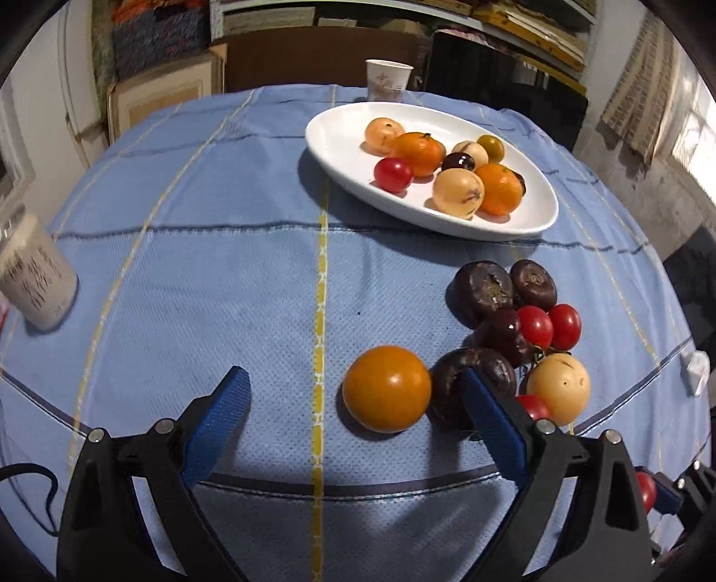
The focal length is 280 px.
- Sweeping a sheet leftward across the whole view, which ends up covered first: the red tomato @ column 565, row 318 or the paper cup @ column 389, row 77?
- The red tomato.
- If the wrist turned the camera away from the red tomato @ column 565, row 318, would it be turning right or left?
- Left.
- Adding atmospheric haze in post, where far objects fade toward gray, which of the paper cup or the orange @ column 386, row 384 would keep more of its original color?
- The orange.
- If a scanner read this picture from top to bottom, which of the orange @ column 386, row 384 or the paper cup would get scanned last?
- The orange.
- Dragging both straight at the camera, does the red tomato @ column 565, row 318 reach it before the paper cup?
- Yes.
